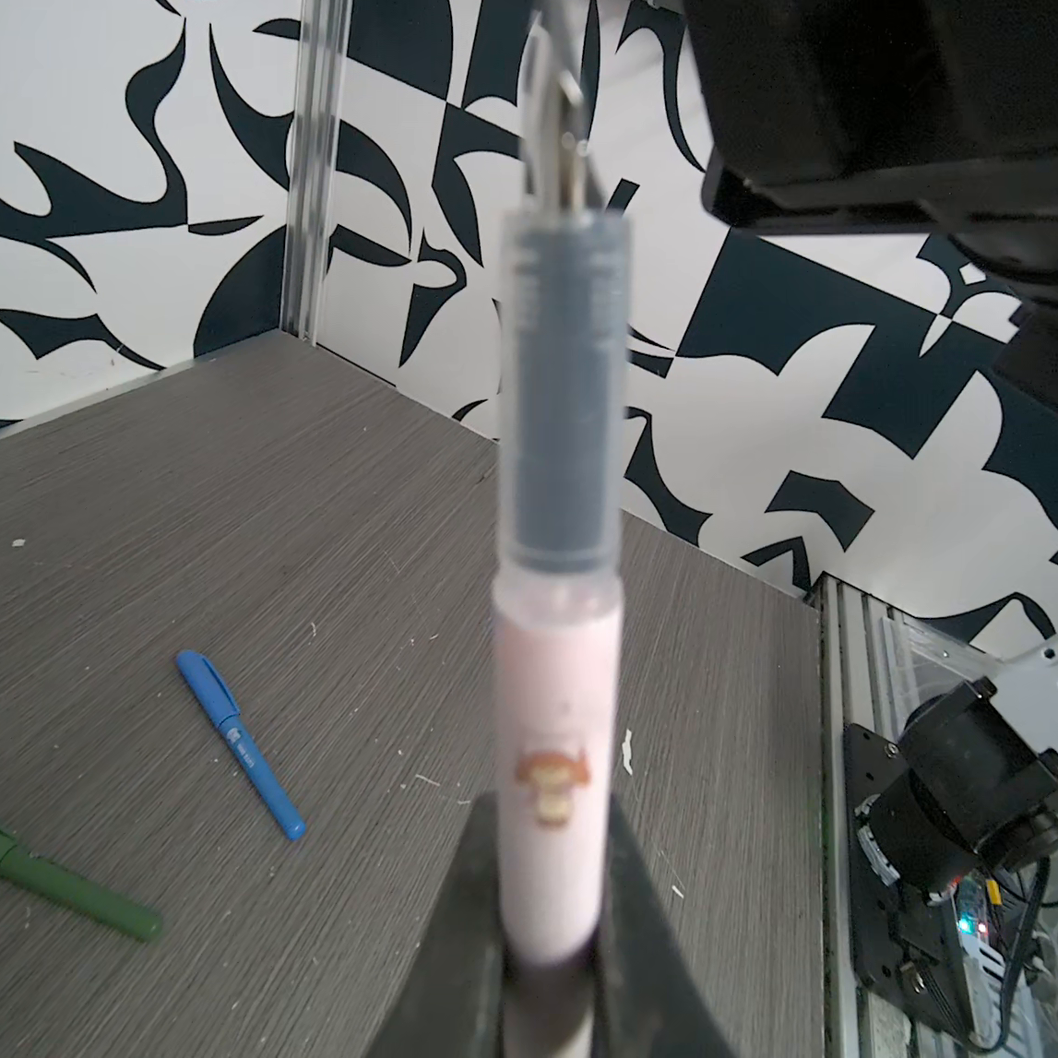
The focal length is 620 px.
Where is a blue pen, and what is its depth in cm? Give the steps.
Position in the image: (241, 745)
Edge pixels: (185, 650), (301, 835)
Span in pixels = √((301 - 185)² + (835 - 650)²) = 218 px
Real span ≈ 13.7 cm
Distance = focal length · real span / span in pixels = 620 · 13.7 / 218 = 39.0 cm
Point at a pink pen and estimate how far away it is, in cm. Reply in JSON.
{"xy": [557, 718], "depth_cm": 5.4}
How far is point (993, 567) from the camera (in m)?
0.650
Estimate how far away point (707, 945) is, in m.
0.372
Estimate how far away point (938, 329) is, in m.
0.579
